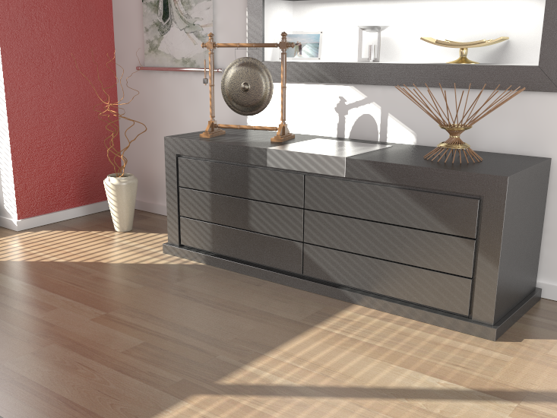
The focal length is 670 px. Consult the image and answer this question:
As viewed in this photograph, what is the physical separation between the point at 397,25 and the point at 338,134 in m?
0.60

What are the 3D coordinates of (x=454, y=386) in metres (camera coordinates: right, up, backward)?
(0.56, -0.56, -2.15)

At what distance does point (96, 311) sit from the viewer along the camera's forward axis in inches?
107

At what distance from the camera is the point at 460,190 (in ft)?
8.13

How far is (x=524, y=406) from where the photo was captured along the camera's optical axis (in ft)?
6.67

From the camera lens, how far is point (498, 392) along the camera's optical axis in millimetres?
2114

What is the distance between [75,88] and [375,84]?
1899mm

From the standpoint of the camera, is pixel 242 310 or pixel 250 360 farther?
pixel 242 310

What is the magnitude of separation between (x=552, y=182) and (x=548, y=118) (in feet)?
0.86

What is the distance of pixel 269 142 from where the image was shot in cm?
316

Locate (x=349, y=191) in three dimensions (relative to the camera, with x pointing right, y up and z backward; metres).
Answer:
(0.29, 0.07, -2.76)

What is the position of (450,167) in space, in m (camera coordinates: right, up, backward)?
(0.63, 0.15, -2.53)

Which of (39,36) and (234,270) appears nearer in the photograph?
(234,270)

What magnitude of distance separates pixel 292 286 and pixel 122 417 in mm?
1225

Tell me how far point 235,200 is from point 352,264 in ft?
2.17

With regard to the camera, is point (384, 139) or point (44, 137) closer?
point (384, 139)

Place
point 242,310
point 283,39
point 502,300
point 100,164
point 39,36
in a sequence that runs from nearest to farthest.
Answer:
point 502,300 → point 242,310 → point 283,39 → point 39,36 → point 100,164

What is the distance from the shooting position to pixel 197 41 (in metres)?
3.82

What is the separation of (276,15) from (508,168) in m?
1.64

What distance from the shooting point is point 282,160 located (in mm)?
2934

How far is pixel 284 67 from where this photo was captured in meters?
3.16

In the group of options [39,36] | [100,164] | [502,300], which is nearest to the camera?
[502,300]

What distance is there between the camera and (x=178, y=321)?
2622 millimetres
